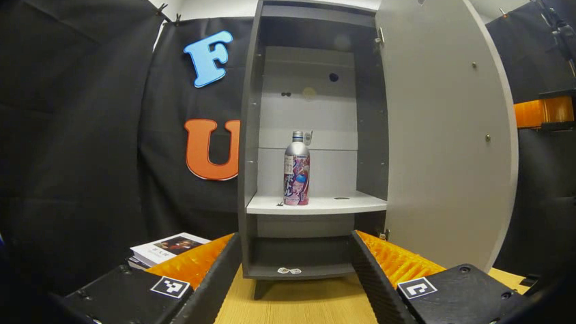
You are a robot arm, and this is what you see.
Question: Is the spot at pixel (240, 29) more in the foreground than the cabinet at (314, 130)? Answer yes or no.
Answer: No.

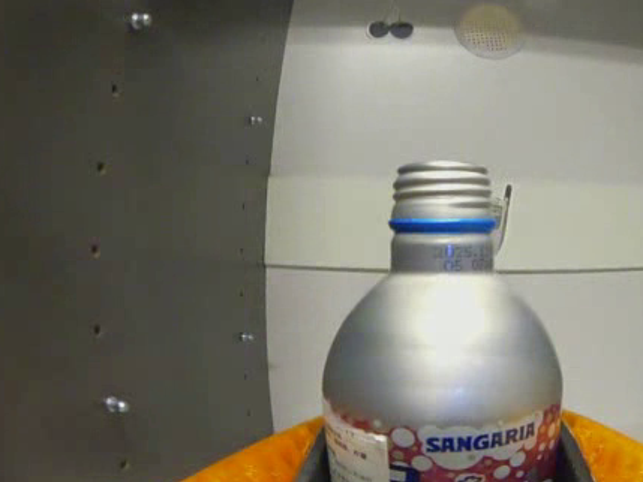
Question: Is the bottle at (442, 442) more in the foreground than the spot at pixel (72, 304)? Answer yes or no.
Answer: Yes.

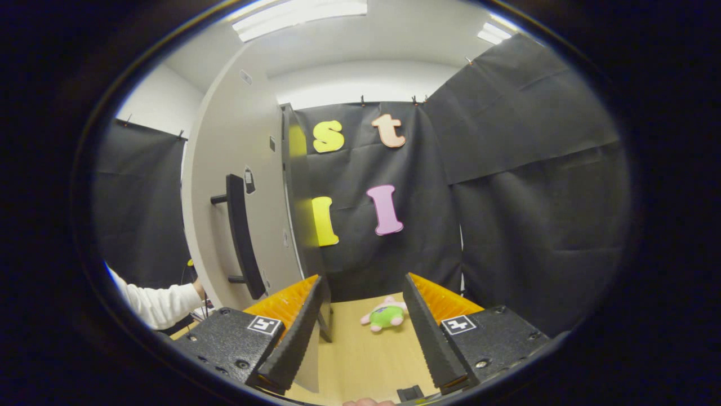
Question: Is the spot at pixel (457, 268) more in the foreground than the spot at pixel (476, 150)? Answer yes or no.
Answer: No.

